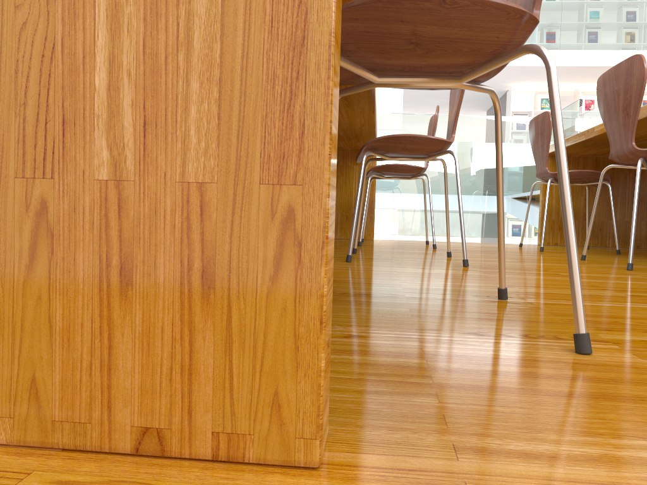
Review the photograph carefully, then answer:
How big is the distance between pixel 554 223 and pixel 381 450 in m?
3.43

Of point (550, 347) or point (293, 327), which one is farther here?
point (550, 347)

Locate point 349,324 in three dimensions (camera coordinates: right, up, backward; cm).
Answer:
(3, -11, -75)

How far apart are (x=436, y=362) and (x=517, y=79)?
898 cm

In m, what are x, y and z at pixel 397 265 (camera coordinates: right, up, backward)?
(0.22, -0.07, -1.69)

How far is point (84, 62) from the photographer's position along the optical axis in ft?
1.05

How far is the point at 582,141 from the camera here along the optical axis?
9.24 feet

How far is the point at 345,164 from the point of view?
11.3 feet

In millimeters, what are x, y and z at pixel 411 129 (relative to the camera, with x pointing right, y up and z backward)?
(555, 714, -3527)

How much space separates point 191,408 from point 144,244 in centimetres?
10

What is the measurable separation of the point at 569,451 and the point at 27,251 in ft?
1.16

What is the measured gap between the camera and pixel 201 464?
1.05 feet

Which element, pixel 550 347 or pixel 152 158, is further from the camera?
pixel 550 347

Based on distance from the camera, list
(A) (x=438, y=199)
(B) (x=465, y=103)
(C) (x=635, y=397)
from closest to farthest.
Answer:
1. (C) (x=635, y=397)
2. (A) (x=438, y=199)
3. (B) (x=465, y=103)

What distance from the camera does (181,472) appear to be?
1.02 ft

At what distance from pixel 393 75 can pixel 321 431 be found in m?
0.62

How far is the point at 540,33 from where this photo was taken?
796 cm

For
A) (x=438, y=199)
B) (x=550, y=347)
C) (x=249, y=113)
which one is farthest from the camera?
(x=438, y=199)

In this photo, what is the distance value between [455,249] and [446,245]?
42 cm

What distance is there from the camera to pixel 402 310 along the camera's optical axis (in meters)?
0.88

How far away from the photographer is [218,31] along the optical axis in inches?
12.2

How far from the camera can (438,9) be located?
25.5 inches

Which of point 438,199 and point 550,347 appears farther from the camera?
point 438,199
